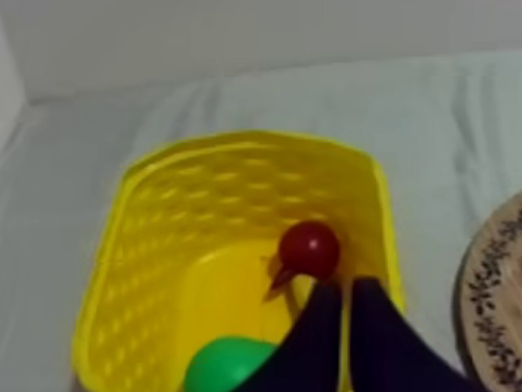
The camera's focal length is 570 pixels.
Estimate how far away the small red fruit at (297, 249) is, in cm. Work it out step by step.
Physical size ≈ 3.7 cm
Edge pixels: (291, 226), (305, 274)
Size in pixels = √((305 - 291)² + (274 - 226)²) = 50 px
Distance = focal length · physical size / size in pixels = 570 · 3.7 / 50 = 42.2 cm
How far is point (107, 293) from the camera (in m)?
0.328
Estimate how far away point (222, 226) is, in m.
0.451
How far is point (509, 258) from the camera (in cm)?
42.7
